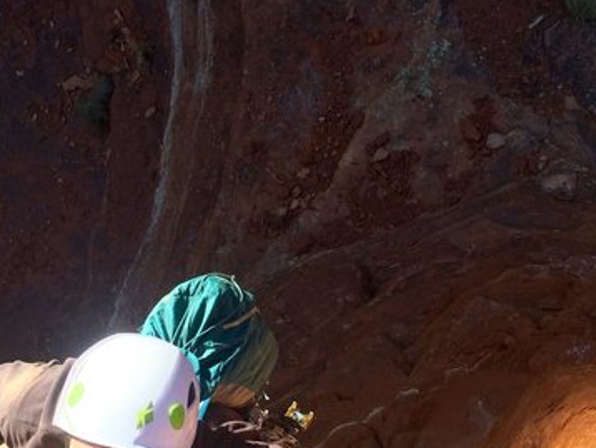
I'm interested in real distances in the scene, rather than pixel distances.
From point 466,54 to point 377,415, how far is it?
10.0 ft

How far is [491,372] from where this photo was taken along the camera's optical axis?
5955mm

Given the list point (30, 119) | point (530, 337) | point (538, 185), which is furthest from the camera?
point (30, 119)

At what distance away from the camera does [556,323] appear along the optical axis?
613 cm

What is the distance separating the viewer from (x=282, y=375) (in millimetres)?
6676

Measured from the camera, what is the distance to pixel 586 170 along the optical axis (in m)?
7.31

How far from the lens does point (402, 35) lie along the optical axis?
7.75 m

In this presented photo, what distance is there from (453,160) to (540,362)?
83.3 inches

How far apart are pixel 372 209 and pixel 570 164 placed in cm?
151

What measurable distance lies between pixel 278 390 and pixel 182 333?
11.5 feet

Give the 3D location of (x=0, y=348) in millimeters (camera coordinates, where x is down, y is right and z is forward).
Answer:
(1063, -2522, 8243)

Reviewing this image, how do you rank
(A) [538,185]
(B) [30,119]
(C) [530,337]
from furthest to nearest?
(B) [30,119] > (A) [538,185] > (C) [530,337]

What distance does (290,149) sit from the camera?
780 centimetres

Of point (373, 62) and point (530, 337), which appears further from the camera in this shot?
point (373, 62)

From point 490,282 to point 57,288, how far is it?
12.2 feet

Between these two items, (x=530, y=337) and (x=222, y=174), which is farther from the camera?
(x=222, y=174)

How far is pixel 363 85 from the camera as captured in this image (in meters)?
7.76

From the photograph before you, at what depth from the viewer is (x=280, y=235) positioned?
25.2 feet

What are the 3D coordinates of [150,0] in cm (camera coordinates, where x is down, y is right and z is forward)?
(-182, -121, 821)

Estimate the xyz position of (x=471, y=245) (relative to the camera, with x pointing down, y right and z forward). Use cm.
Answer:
(16, 123, 693)

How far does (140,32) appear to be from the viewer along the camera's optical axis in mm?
8224

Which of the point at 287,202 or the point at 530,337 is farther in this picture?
the point at 287,202

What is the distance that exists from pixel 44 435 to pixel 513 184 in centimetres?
526
